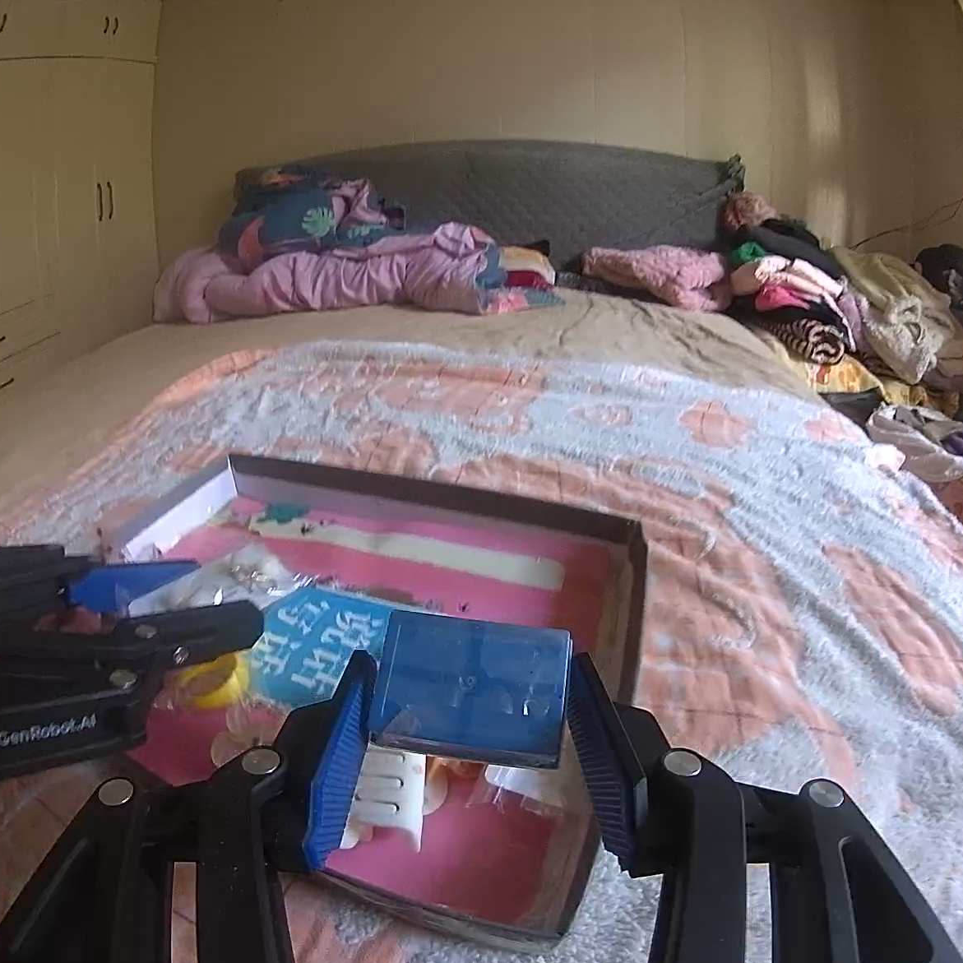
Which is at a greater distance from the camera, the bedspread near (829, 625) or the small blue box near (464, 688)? The bedspread
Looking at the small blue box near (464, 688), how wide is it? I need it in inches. About 1.6 in
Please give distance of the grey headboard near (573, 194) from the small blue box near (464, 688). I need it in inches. About 78.8 in
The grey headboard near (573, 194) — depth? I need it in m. About 1.548 m
